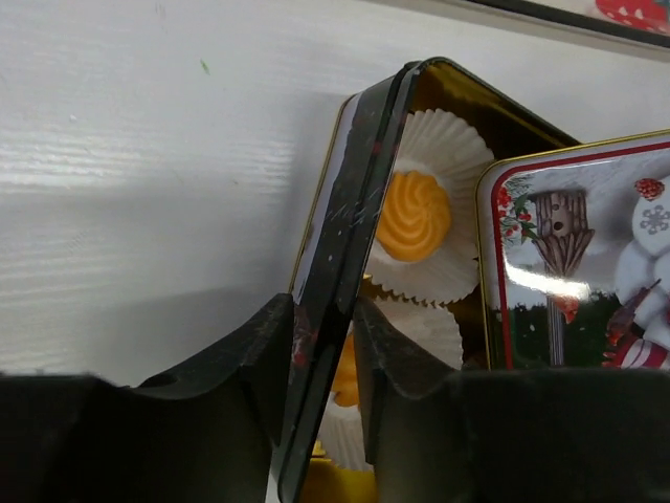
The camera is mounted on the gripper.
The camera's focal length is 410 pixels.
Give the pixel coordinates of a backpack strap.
can't see any backpack strap
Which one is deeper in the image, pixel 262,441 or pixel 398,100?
pixel 398,100
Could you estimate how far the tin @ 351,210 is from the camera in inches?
5.2 inches
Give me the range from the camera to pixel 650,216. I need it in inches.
6.1 inches
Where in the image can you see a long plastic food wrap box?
not found
